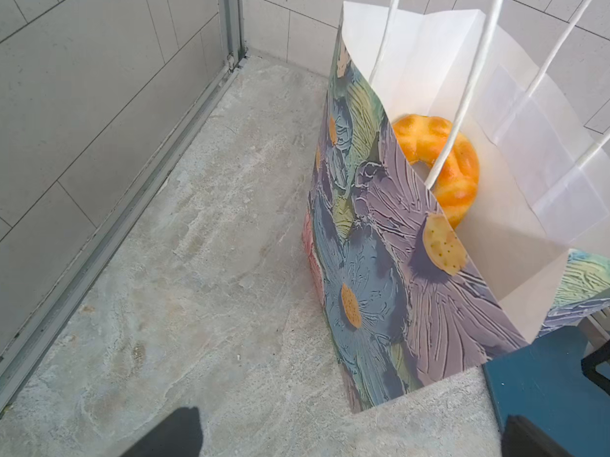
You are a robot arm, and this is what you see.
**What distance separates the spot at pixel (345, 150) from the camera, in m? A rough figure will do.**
About 0.22 meters.

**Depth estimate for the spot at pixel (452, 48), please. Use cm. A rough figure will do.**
The camera is 27 centimeters from the spot at pixel (452, 48).

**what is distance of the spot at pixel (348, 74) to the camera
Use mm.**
Roughly 191 millimeters.

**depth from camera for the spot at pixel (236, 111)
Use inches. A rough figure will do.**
Its depth is about 21 inches.

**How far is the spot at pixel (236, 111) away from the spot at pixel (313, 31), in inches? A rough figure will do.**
Around 8 inches.

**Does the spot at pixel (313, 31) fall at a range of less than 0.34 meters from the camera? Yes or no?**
No

